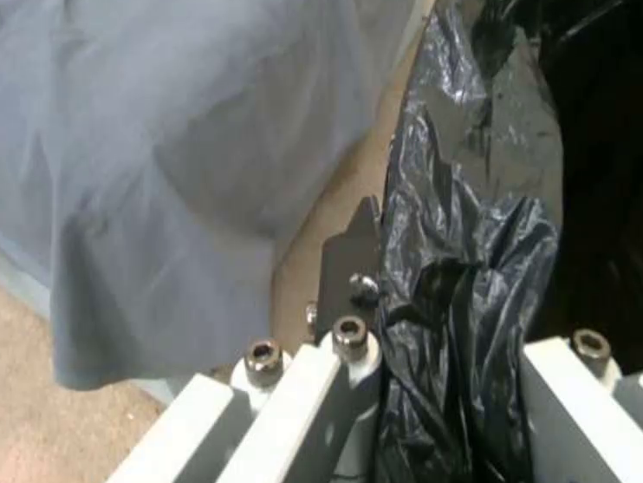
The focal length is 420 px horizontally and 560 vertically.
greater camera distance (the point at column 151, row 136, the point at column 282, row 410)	The point at column 151, row 136.
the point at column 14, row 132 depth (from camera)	292 mm.
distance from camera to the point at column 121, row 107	295 mm.
